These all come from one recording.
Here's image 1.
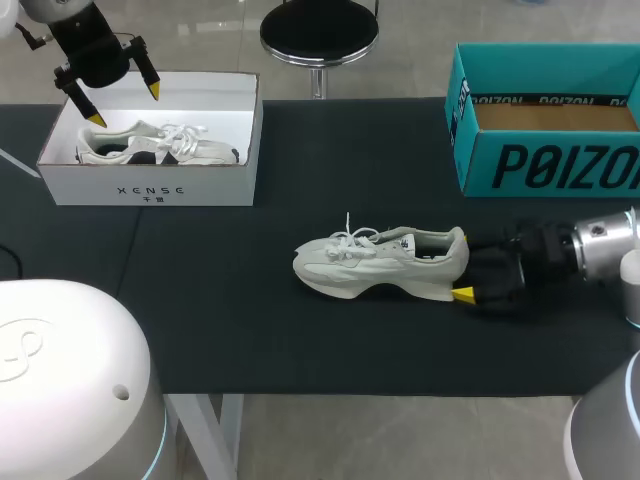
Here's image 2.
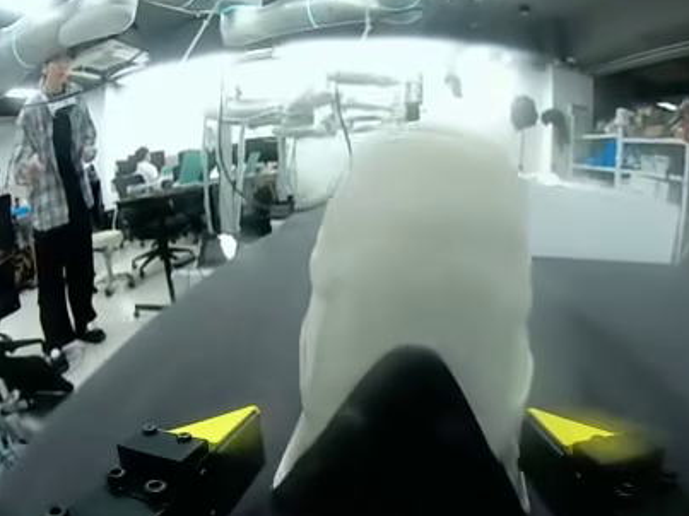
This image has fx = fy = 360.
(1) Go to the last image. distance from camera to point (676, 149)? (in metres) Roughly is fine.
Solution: Approximately 2.2 m.
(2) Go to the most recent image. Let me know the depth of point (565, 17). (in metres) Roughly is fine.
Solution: Its depth is about 3.2 m.
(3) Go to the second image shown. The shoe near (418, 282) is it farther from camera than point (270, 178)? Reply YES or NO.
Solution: NO
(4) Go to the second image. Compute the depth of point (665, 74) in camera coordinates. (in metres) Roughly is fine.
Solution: It's about 2.6 m away.
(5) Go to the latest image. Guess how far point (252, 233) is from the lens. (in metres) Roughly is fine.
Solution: Around 2.5 m.
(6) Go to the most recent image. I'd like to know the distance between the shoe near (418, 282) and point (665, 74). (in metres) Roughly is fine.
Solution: Roughly 5.0 m in a straight line.
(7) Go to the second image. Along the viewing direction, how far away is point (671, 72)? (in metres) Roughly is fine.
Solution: It's 2.5 m away.
